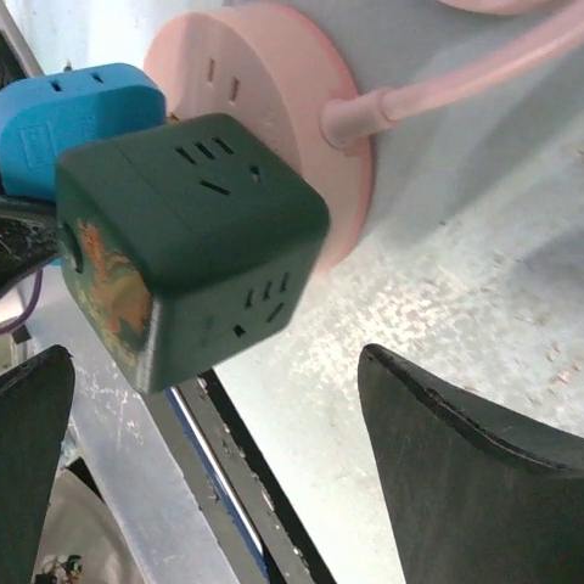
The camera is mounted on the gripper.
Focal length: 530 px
Q: what's the side-to-side gap from the fingers to the round pink plastic power socket near x=245, y=61
Answer in millimeters. Digits only. Count right as positive.
A: +9
Q: How much further along its pointing direction must the tool tip go to reach the level of the plug near x=77, y=106? Answer in millimeters. Digits only.
A: 58
Q: From the wrist camera view, is the plug near x=77, y=106 on the gripper's left side? Write 1 for yes and 0 for no.
A: 1
Q: Estimate depth: the round pink plastic power socket near x=245, y=61. Answer in millimeters. Digits only.
A: 150
Q: Along the approach axis only, how far from the fingertips to the dark green box-shaped adapter? Answer in millimeters. Digits only.
A: 12
Q: How far do I shift left or right to line up with the dark green box-shaped adapter? Answer in millimeters. Digits only. Use signs: + is right.
A: -4
